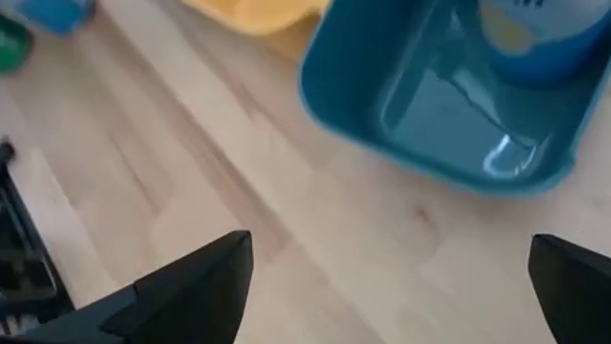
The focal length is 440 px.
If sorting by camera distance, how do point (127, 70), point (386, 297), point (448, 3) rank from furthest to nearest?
point (127, 70) > point (448, 3) > point (386, 297)

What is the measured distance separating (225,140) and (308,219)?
0.097 metres

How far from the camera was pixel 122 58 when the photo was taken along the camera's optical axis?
16.78 inches

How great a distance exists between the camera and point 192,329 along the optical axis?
7.8 cm

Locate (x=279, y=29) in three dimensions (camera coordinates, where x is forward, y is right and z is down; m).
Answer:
(0.251, -0.014, -0.081)

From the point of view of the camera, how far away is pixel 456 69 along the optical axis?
273 mm

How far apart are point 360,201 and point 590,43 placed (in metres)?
0.158

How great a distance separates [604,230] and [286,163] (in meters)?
0.204

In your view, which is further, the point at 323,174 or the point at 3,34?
the point at 3,34

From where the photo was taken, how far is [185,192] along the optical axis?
356mm

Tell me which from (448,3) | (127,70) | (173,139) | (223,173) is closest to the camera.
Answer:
(448,3)

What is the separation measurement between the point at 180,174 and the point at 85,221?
0.347 ft

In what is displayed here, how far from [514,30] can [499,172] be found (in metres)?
0.085

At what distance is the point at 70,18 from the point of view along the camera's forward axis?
44.8 centimetres

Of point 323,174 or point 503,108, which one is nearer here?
point 503,108

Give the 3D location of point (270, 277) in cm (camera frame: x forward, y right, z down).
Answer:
(30.5, -2.3, 7.2)

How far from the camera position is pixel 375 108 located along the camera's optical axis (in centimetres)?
28.6

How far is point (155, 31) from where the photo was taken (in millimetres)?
414

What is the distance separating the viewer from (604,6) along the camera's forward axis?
179mm

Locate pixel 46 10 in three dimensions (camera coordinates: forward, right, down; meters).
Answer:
(0.431, -0.240, -0.151)

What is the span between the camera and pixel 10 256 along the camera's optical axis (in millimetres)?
378

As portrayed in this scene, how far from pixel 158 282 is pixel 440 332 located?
211 mm

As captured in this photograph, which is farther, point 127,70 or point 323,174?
point 127,70
